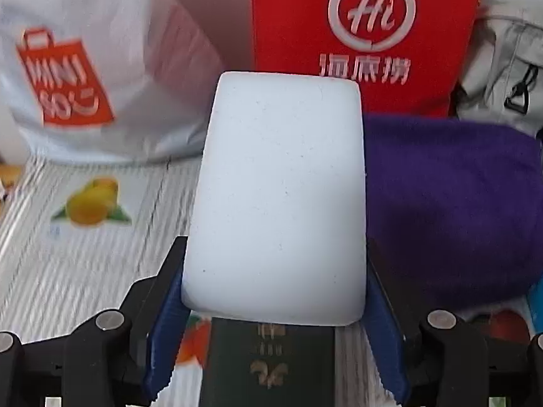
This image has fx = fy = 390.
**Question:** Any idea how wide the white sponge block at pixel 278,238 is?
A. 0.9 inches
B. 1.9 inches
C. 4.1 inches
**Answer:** B. 1.9 inches

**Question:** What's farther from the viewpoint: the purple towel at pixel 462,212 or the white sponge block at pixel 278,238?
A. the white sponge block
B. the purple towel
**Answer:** B. the purple towel

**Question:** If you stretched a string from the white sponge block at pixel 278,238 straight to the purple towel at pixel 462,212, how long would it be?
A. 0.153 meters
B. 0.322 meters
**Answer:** B. 0.322 meters

